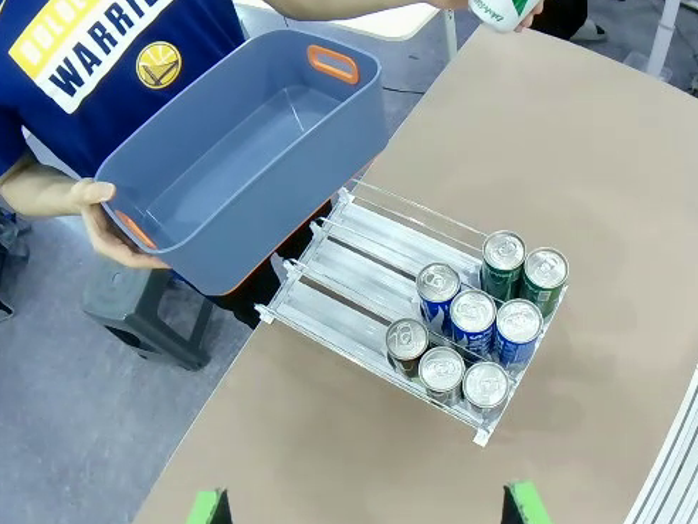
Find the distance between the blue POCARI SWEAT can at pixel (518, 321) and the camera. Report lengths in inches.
about 21.5 in

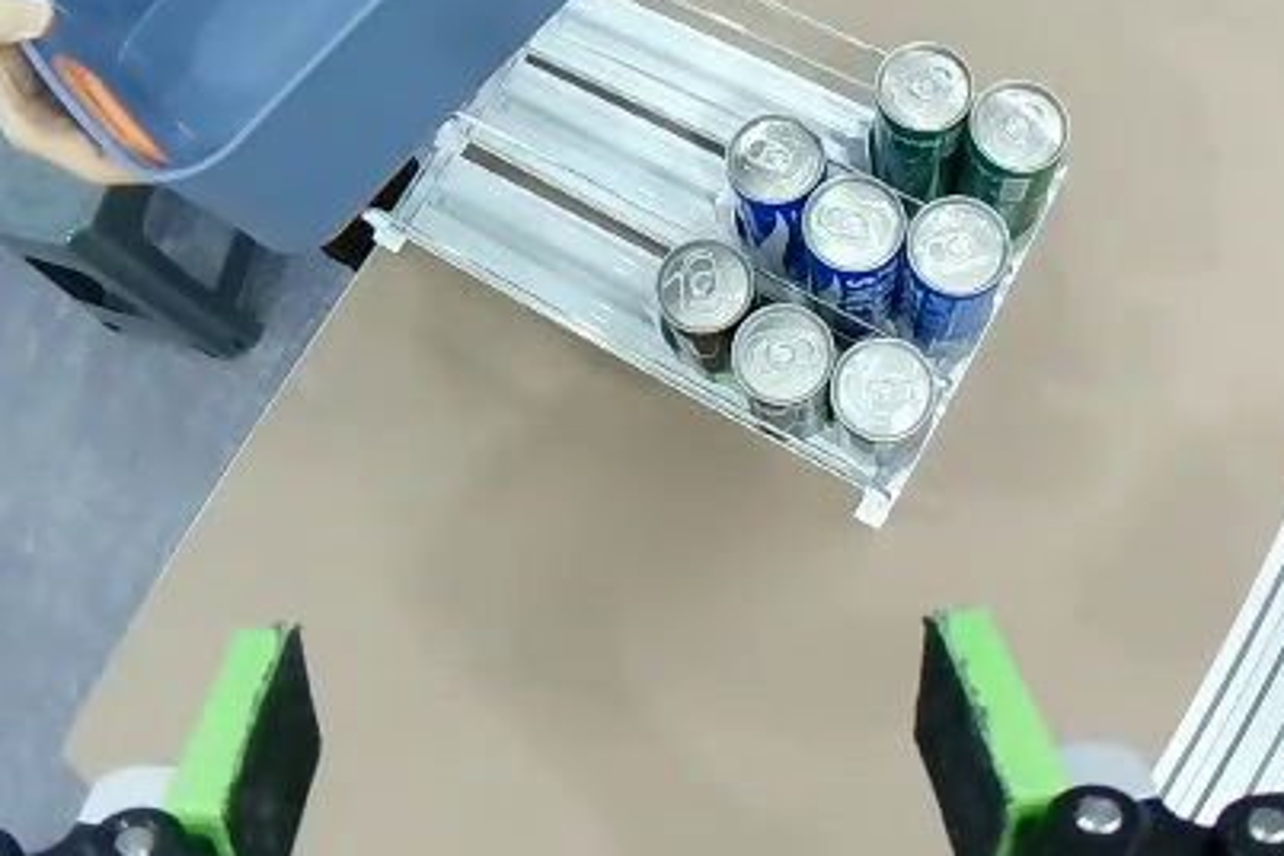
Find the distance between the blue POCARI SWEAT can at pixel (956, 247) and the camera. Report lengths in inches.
about 21.5 in

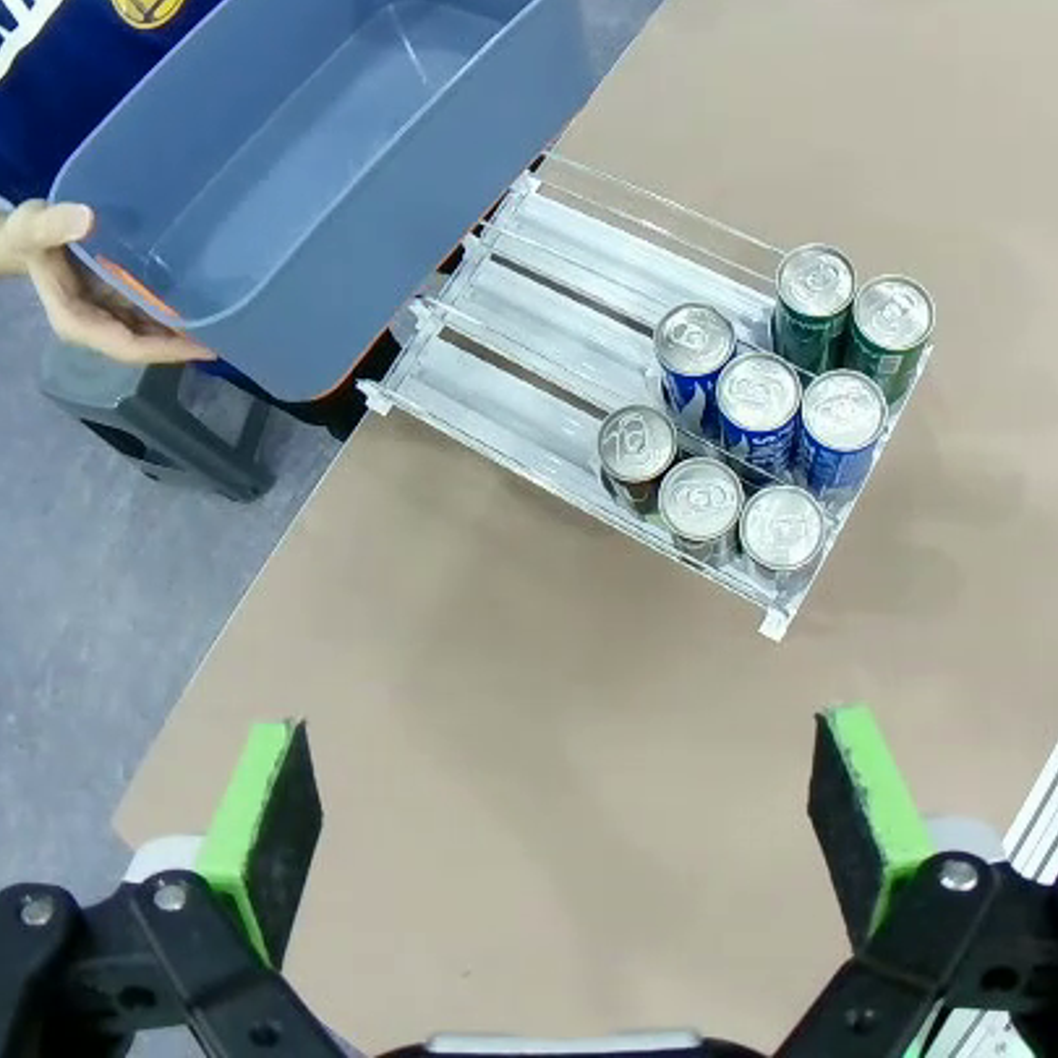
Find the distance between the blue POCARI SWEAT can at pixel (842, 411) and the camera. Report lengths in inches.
about 21.5 in

